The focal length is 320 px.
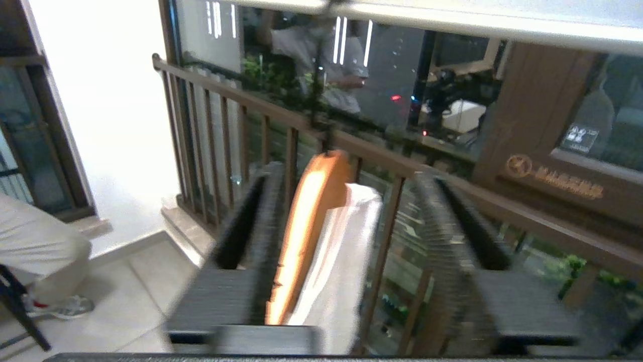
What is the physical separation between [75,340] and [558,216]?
1.834 metres

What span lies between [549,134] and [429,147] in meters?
0.233

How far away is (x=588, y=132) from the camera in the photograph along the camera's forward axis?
50.7 centimetres

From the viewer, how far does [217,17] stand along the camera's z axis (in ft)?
3.680

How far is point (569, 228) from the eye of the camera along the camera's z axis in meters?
0.553

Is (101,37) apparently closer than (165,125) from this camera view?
Yes

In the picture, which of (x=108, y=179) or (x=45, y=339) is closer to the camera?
(x=45, y=339)

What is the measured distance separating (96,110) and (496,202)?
1.717 metres

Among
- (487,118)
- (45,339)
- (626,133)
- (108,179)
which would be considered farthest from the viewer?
(108,179)

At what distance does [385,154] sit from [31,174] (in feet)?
5.805

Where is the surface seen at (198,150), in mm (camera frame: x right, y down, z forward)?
(-564, -150, 1444)

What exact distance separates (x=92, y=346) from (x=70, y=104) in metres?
1.070

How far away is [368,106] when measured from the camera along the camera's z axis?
806mm

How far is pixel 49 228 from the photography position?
3.881 ft

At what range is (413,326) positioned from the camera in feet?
2.934

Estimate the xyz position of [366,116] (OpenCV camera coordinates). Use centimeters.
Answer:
(10.6, -17.0, 82.1)

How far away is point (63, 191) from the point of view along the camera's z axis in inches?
65.52

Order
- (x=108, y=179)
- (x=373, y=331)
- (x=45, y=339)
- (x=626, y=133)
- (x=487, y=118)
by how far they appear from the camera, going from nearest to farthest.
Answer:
(x=626, y=133) < (x=487, y=118) < (x=373, y=331) < (x=45, y=339) < (x=108, y=179)

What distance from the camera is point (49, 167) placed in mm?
1585

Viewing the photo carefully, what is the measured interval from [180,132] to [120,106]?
32.2 centimetres

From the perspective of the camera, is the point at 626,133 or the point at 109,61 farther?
the point at 109,61

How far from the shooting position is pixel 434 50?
0.652 metres

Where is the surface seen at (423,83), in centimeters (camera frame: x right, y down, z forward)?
(21.1, -21.4, 69.3)
